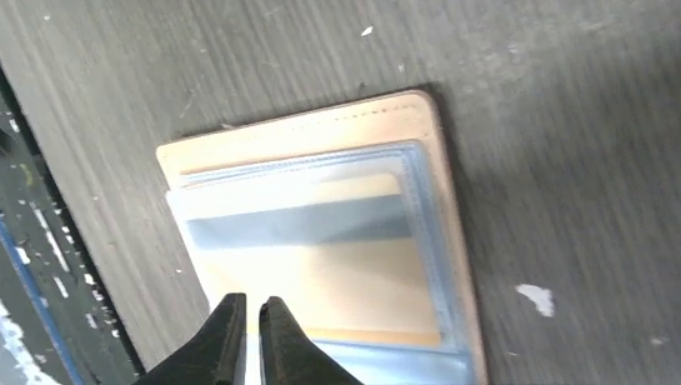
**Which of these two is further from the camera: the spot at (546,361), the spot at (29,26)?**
The spot at (29,26)

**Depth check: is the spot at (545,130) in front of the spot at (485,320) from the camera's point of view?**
Yes

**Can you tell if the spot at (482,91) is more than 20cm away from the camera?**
No

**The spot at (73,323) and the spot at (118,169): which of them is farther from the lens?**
The spot at (73,323)

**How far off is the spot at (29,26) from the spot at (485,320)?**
Roughly 20.9cm

